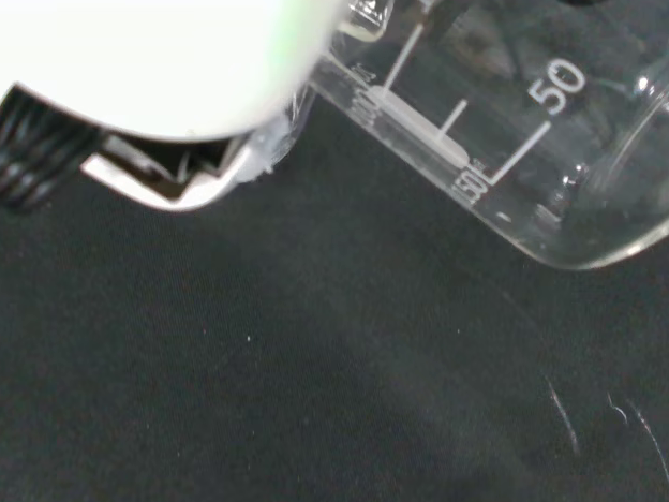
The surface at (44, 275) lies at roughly 20.5 cm from the camera.
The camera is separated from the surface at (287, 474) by 20.6 cm.
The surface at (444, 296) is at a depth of 23.0 cm.
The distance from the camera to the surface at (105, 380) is 20.2 cm.
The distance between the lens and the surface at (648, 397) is 23.6 cm.
